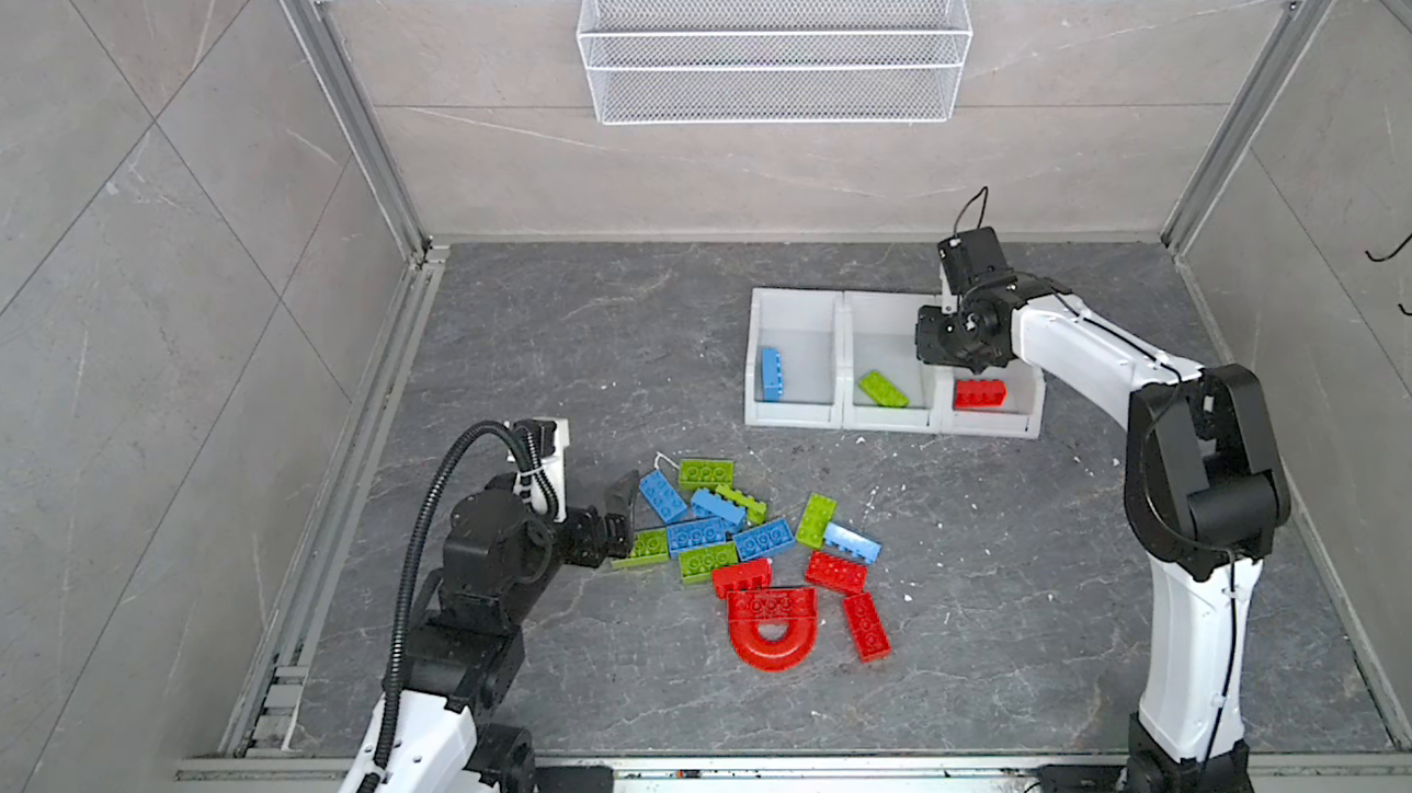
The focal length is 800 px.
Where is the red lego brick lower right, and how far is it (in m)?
(872, 636), 0.839 m
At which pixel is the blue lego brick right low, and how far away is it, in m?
(867, 550), 0.887 m
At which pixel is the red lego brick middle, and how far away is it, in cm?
(846, 576), 87.8 cm
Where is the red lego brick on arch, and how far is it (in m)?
(753, 574), 0.877 m
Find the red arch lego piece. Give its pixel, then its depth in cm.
(772, 629), 86.5 cm
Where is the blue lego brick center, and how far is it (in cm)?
(767, 540), 90.8 cm
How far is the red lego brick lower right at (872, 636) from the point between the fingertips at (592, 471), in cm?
34.0
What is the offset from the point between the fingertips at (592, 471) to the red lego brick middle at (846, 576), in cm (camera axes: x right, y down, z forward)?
26.9, 12.6, 5.2
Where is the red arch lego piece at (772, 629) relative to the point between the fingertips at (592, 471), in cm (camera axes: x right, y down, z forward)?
18.6, 17.9, 3.9
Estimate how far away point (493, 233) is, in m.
1.27
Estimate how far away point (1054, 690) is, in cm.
82.5
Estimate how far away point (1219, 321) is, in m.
1.20
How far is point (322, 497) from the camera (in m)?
1.01
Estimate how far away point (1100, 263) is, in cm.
121.5
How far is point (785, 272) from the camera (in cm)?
119.8
